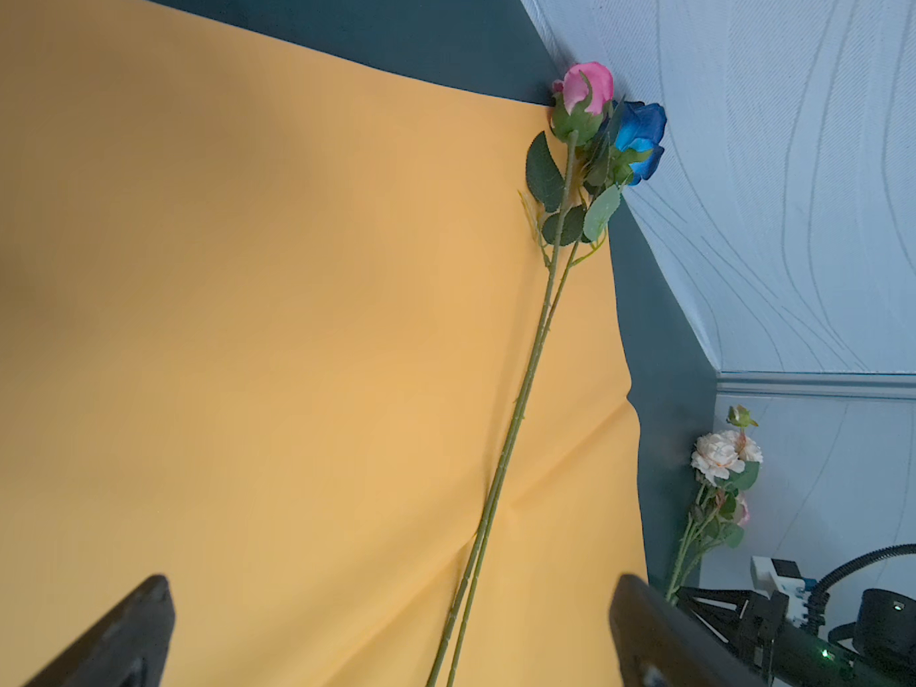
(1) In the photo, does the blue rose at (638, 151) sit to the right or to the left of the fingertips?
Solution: right
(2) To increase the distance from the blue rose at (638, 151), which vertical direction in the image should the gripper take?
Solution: down
